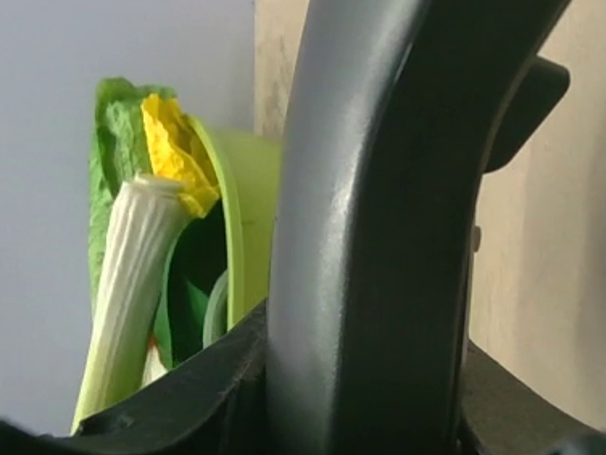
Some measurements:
Between pixel (105, 55) and pixel (386, 392), which is at greater depth?
A) pixel (105, 55)
B) pixel (386, 392)
Answer: A
Between pixel (376, 392) and pixel (134, 144), which is at greater depth?
A) pixel (376, 392)
B) pixel (134, 144)
Answer: B
Between pixel (321, 368) and pixel (577, 158), which is at greater depth?
A) pixel (577, 158)
B) pixel (321, 368)
Answer: A
Less than 0.7 metres between the lens and pixel (95, 383)?
A) Yes
B) No
Answer: A
